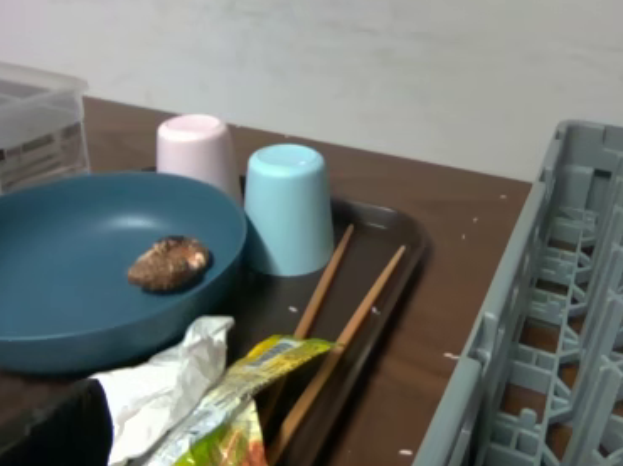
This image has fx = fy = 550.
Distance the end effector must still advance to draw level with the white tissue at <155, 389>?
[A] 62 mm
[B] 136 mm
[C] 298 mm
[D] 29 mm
B
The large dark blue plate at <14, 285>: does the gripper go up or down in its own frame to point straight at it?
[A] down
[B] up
A
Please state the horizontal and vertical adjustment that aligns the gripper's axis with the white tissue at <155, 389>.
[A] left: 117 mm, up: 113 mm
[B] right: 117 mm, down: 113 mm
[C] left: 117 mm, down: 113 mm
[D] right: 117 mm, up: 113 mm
C
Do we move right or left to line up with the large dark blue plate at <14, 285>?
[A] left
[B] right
A
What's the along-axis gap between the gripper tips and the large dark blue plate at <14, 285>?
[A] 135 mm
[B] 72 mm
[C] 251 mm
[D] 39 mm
C
